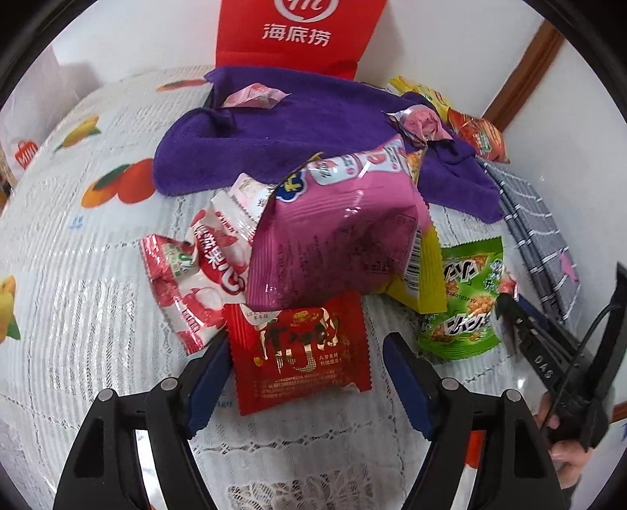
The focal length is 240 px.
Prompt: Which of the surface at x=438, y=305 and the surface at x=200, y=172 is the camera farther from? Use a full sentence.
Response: Between the surface at x=438, y=305 and the surface at x=200, y=172, the one lying at greater depth is the surface at x=200, y=172.

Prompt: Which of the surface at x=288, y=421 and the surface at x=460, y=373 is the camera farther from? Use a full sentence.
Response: Between the surface at x=288, y=421 and the surface at x=460, y=373, the greater distance from the camera belongs to the surface at x=460, y=373.

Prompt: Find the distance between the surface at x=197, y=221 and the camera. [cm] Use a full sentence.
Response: The z-distance from the camera to the surface at x=197, y=221 is 12.2 cm.

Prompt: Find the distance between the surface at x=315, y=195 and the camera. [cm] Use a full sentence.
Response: Relative to the camera, the surface at x=315, y=195 sits at a depth of 10.2 cm.

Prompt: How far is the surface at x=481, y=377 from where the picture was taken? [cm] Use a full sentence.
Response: The surface at x=481, y=377 lies at roughly 13.9 cm from the camera.

